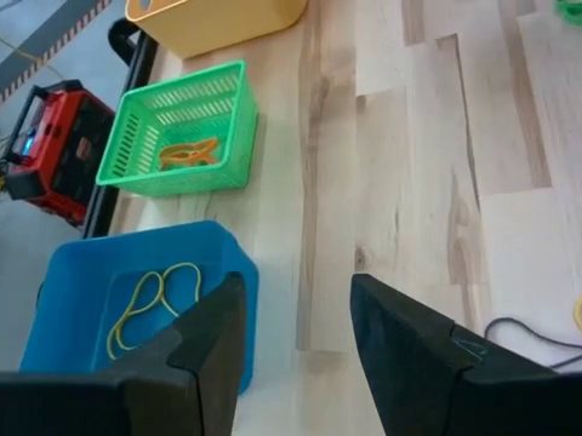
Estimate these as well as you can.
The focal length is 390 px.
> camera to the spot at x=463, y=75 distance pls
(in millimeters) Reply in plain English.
Measured from the camera, the spot at x=463, y=75 is 326 mm away.
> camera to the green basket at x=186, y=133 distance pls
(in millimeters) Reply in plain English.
Measured from the camera, the green basket at x=186, y=133 is 426 mm away.
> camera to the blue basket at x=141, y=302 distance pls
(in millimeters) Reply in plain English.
Measured from the camera, the blue basket at x=141, y=302 is 358 mm away.
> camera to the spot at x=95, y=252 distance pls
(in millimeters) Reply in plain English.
Measured from the camera, the spot at x=95, y=252 is 340 mm away.
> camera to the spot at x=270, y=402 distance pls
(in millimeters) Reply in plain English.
Measured from the camera, the spot at x=270, y=402 is 280 mm away.
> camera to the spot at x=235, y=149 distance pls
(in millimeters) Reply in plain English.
Measured from the camera, the spot at x=235, y=149 is 329 mm away.
